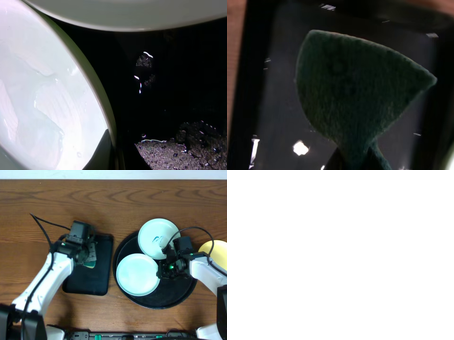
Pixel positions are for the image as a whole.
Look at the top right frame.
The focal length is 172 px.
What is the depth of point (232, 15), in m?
0.166
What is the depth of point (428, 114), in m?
0.194
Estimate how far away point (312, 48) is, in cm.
7.6
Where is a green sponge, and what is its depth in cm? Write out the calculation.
Location: (358, 90)
Opposite edges: (302, 46), (393, 122)
Span in the image = √((393 − 302)² + (122 − 46)²) = 119 px
Actual span ≈ 5.6 cm
Distance = focal length × actual span ÷ span in the image = 172 × 5.6 ÷ 119 = 8.1 cm
